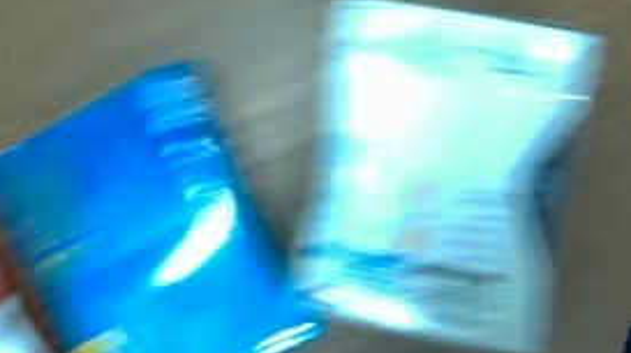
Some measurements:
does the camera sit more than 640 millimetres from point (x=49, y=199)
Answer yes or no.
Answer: no
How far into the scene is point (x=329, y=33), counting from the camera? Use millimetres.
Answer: 293 millimetres
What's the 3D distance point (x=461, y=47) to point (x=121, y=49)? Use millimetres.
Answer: 136 millimetres
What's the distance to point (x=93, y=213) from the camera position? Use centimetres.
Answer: 27 centimetres
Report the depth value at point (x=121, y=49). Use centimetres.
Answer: 30 centimetres
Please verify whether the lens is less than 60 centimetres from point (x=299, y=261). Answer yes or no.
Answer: yes
